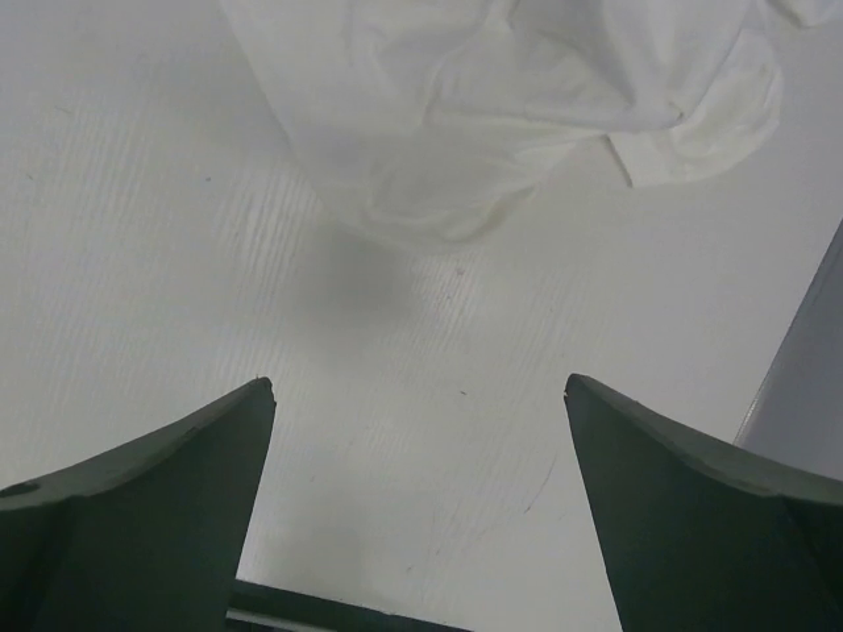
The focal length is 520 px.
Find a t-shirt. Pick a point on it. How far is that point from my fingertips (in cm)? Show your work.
Where the fingertips would meet: pixel (419, 380), depth: about 14.9 cm
T-shirt: pixel (502, 105), depth: about 32.6 cm
Ahead = object depth - fingertip depth = 32.6 - 14.9 = 17.7 cm
Right of the fingertips: about 5.1 cm
Down from the fingertips: about -15.3 cm
Total distance = sqrt(ahead^2 + right^2 + down^2) = sqrt(17.7^2 + 5.1^2 + (-15.3)^2) = 23.9 cm
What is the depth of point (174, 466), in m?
0.089
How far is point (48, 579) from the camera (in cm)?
6.1
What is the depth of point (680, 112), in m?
0.343
